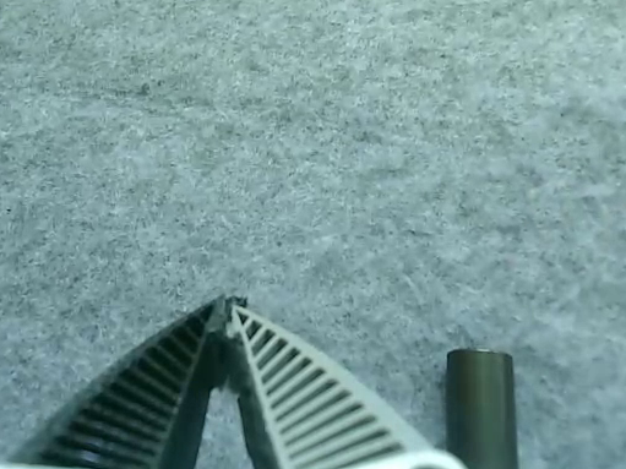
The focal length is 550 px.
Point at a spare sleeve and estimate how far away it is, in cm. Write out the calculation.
Position in the image: (479, 416)
Edges: (447, 418), (516, 416)
Apparent span = √((516 − 447)² + (418 − 416)²) = 69 px
Physical span ≈ 1.8 cm
Distance from the camera = focal length × physical span / apparent span = 550 × 1.8 / 69 = 14.3 cm
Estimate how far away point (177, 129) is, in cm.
21.7
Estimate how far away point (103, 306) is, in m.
0.190
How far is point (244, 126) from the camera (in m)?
0.213
